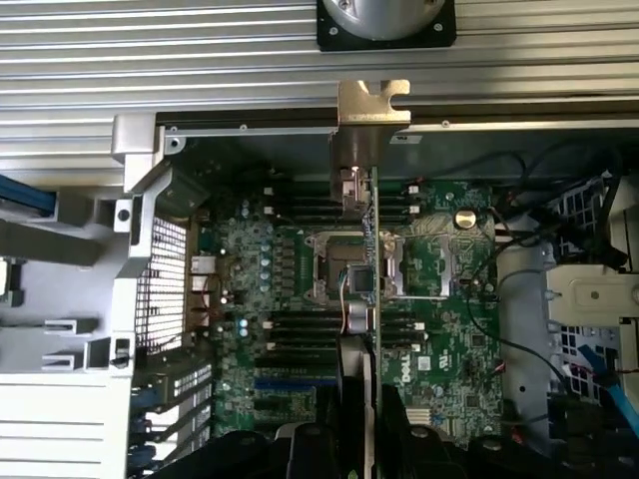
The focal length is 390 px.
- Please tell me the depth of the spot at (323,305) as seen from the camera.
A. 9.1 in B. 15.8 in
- B. 15.8 in
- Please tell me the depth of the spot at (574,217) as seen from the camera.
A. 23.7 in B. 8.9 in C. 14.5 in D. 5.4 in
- C. 14.5 in
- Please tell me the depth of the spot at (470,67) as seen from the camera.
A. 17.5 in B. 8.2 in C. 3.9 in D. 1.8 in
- A. 17.5 in
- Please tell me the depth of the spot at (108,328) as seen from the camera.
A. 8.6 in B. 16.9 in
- B. 16.9 in
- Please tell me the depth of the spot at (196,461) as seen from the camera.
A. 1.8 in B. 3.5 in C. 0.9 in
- B. 3.5 in
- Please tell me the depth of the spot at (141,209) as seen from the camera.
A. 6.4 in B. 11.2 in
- B. 11.2 in
